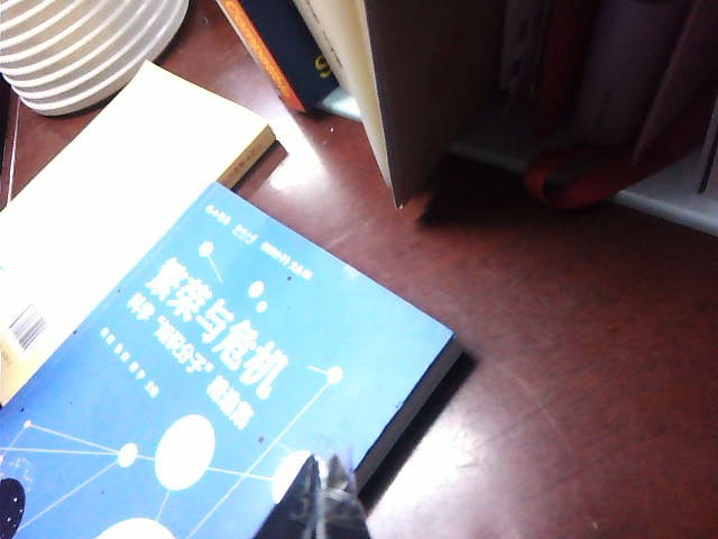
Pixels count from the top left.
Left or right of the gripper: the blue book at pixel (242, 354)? left
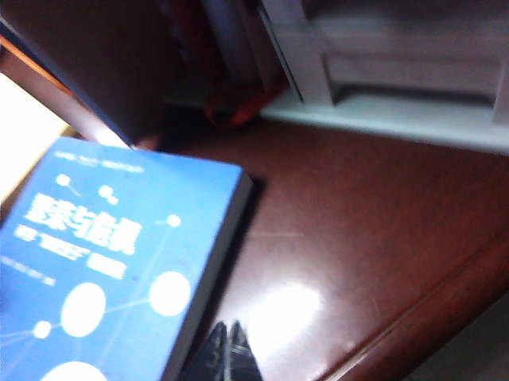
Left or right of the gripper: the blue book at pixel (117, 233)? left
